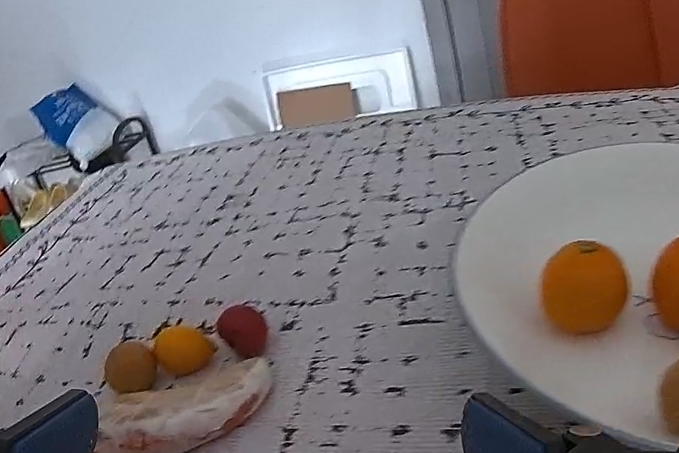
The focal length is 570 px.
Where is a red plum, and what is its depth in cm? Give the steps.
Location: (243, 330)
Endpoints: (217, 331), (268, 331)
Size in the image = 268 − 217 = 51 px
Real size ≈ 2.4 cm
Distance = focal length × real size / size in the image = 570 × 2.4 / 51 = 26.8 cm
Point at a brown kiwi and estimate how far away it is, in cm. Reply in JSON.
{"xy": [131, 367], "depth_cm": 25.5}
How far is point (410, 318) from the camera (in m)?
0.255
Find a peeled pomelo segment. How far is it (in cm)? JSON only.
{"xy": [185, 412], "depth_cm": 21.5}
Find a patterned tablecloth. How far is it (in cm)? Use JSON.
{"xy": [337, 214], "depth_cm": 35.0}
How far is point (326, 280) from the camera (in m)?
0.292
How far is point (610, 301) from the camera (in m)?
0.191
